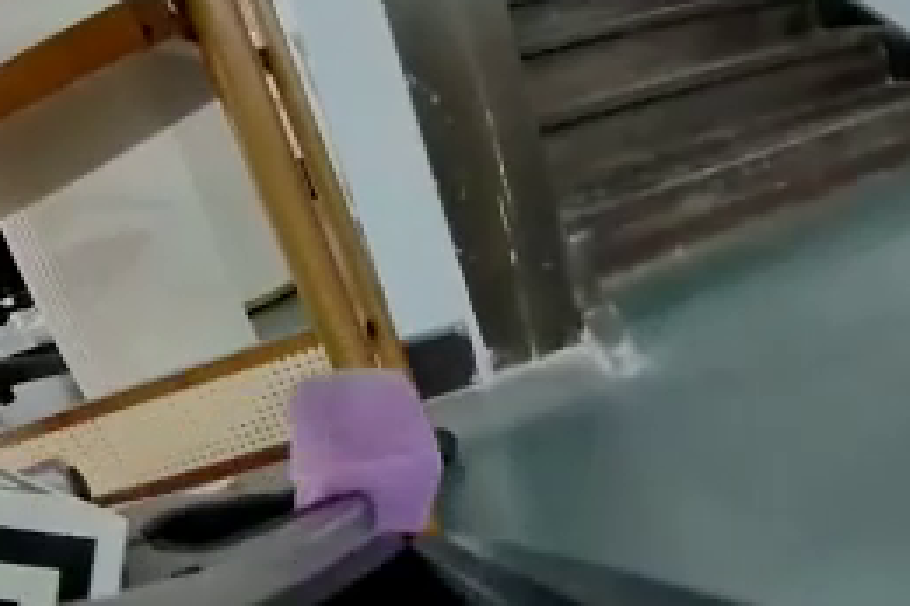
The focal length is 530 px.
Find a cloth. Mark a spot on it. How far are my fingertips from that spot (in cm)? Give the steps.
Where the fingertips would meet: at (381, 530), depth ≈ 10.7 cm
Cloth: at (365, 443), depth ≈ 23.2 cm
Ahead = object depth - fingertip depth = 23.2 - 10.7 = 12.5 cm
Right of the fingertips ≈ -1.5 cm
Down from the fingertips ≈ 2.0 cm
Distance = √(ahead² + right² + down²) = √(12.5² + (-1.5)² + 2.0²) = 12.7 cm
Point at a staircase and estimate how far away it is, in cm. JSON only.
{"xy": [761, 92], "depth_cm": 101.7}
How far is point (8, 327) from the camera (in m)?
1.097
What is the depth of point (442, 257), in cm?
64.2
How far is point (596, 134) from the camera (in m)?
0.986
